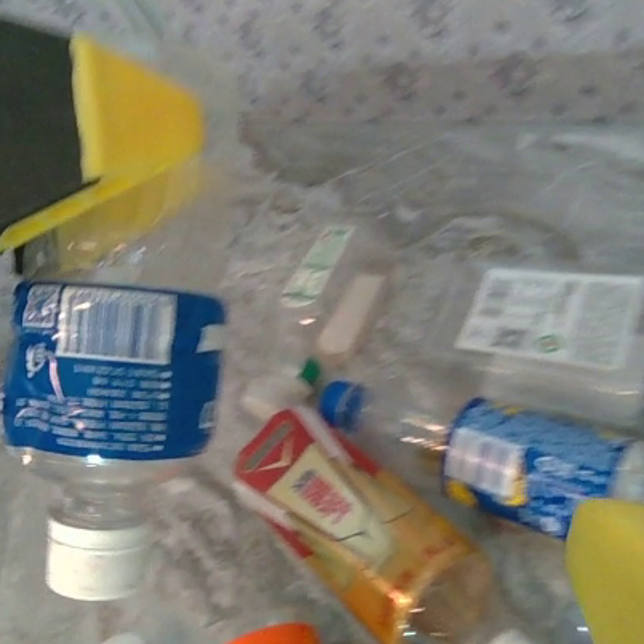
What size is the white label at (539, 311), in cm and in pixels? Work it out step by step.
Actual span ≈ 8.5 cm
Edges: (474, 302), (637, 325)
Apparent span = √((637 − 474)² + (325 − 302)²) = 165 px
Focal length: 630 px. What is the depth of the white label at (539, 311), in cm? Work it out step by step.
Distance from the camera = focal length × actual span / apparent span = 630 × 8.5 / 165 = 32.5 cm
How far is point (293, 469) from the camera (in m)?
0.344
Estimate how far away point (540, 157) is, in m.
0.494
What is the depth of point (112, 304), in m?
0.164
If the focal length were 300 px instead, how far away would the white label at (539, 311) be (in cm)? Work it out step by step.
Distance from the camera = focal length × actual span / apparent span = 300 × 8.5 / 165 = 15.5 cm
